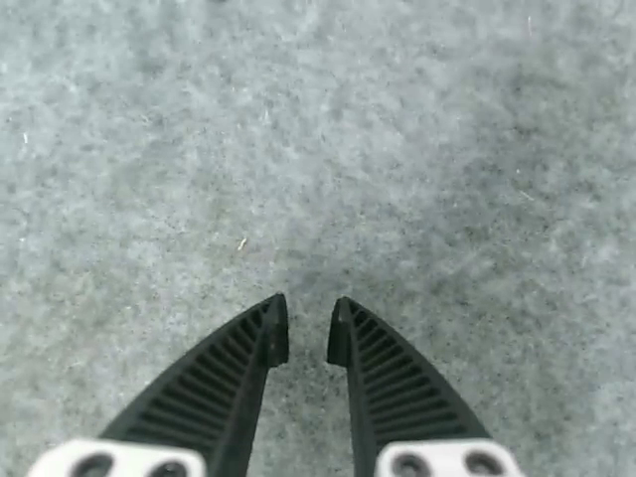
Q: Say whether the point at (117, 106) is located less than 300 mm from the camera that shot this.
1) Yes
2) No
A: 1
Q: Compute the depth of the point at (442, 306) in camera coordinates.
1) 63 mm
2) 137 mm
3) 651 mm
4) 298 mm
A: 2
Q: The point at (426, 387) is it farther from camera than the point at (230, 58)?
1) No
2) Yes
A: 1
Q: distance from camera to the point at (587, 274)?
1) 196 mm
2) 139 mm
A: 2
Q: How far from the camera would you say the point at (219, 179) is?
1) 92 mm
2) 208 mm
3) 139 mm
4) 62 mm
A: 3
